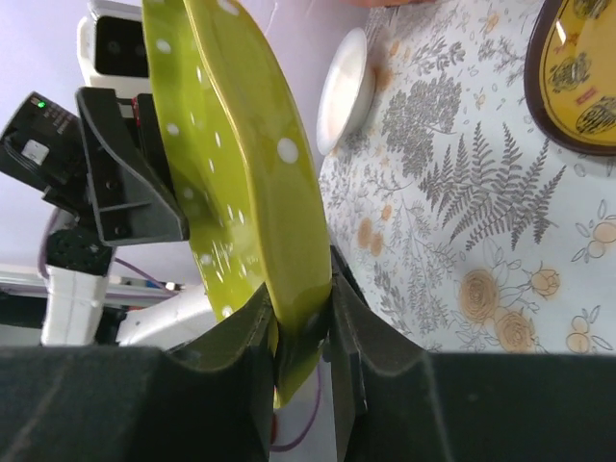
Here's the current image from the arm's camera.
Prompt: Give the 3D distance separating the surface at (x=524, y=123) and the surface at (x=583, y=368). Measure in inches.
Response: About 10.9 in.

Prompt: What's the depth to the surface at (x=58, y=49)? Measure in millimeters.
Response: About 575 mm.

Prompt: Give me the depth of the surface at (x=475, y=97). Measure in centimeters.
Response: About 31.5 cm.

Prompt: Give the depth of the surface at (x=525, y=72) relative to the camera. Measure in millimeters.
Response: About 243 mm.

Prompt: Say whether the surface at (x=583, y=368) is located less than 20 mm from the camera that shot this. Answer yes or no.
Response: No.

